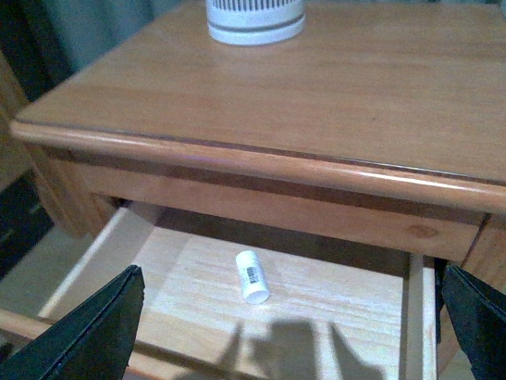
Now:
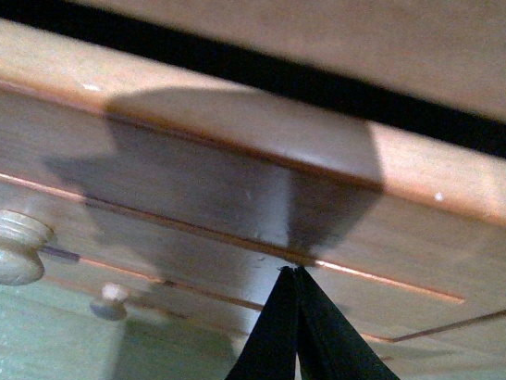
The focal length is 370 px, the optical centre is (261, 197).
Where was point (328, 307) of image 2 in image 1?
on the gripper
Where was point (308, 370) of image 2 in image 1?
on the gripper
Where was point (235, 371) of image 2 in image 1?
on the gripper
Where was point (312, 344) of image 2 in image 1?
on the gripper
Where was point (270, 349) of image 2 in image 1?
on the gripper
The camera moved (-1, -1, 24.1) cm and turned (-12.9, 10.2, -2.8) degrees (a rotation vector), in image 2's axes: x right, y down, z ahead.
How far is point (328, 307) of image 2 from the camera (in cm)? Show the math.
Match in image 1: it moves with the camera, so can't triangulate
Depth by eye ≈ 8.0 cm
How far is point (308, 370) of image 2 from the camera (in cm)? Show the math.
Match in image 1: it moves with the camera, so can't triangulate
Depth by eye ≈ 8.0 cm
